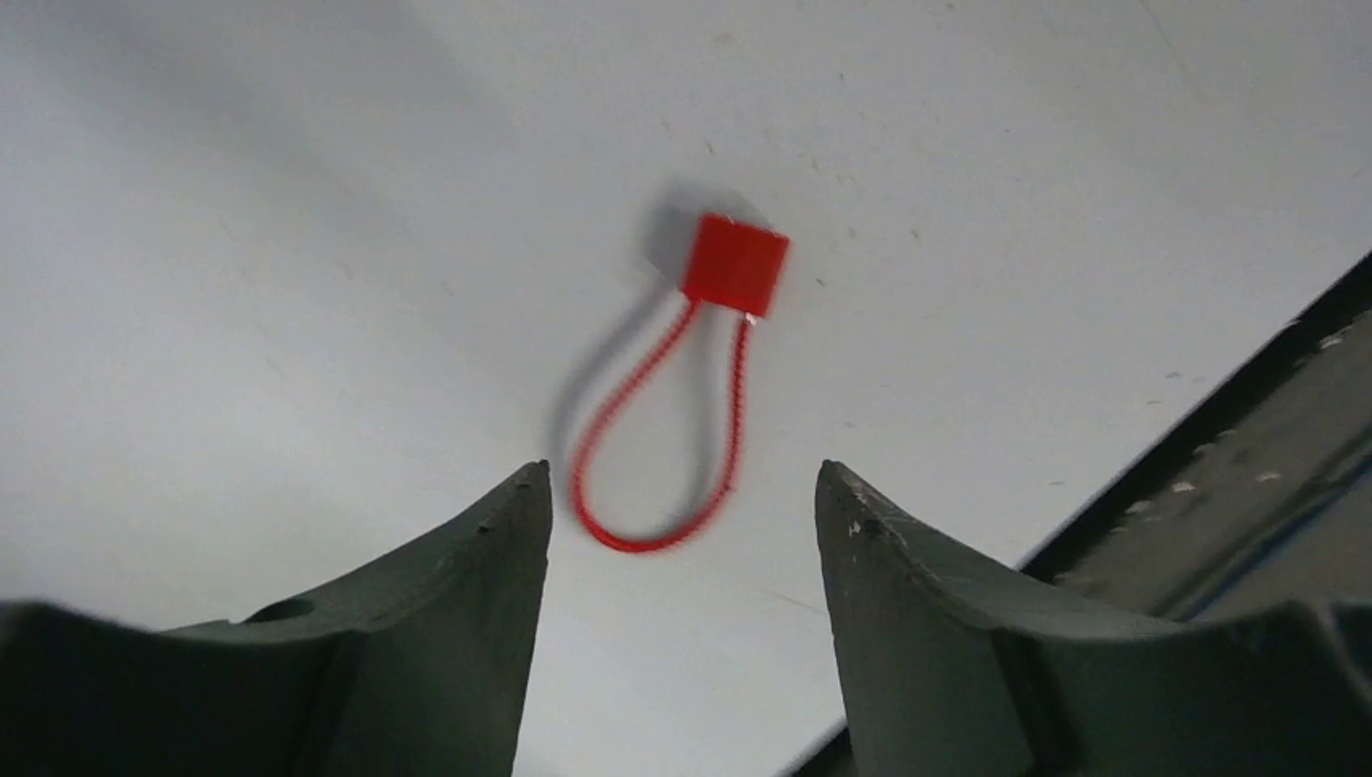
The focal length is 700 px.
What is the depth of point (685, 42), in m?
0.248
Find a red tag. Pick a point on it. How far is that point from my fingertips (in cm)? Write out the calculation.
Where the fingertips would meet: at (683, 478), depth: about 14.9 cm
Red tag: at (736, 264), depth: about 24.7 cm
Ahead = object depth - fingertip depth = 24.7 - 14.9 = 9.8 cm
Right of the fingertips: about 1.8 cm
Down from the fingertips: about -6.3 cm
Distance = sqrt(ahead^2 + right^2 + down^2) = sqrt(9.8^2 + 1.8^2 + (-6.3)^2) = 11.8 cm
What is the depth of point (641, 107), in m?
0.252
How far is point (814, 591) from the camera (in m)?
0.300
